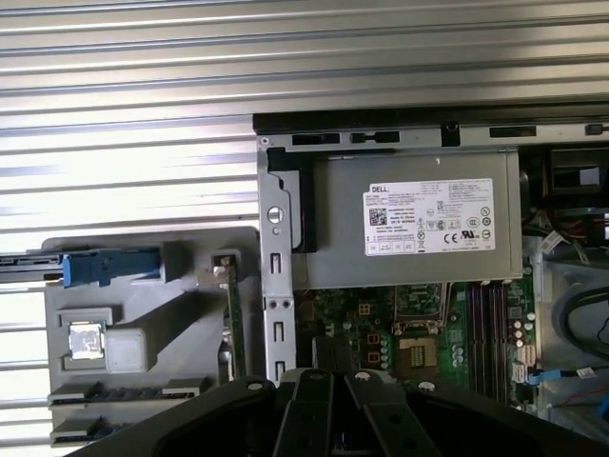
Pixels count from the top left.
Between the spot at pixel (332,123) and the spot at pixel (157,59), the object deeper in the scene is the spot at pixel (157,59).
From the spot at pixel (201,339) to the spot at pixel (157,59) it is 285 mm.
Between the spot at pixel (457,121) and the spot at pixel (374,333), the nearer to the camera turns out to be the spot at pixel (457,121).
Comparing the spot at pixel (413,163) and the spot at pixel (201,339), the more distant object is the spot at pixel (201,339).
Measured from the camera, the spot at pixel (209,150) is 378 mm away.
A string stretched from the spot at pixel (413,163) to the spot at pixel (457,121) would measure 33 mm.
